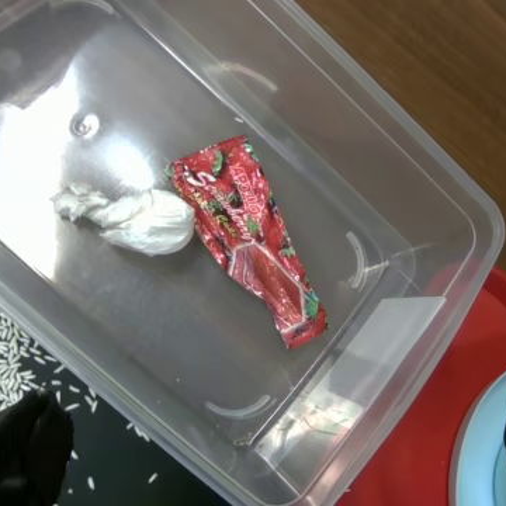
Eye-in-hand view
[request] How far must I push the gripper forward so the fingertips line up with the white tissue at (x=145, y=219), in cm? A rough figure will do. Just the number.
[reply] 16
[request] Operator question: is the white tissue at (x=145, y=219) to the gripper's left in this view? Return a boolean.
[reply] True
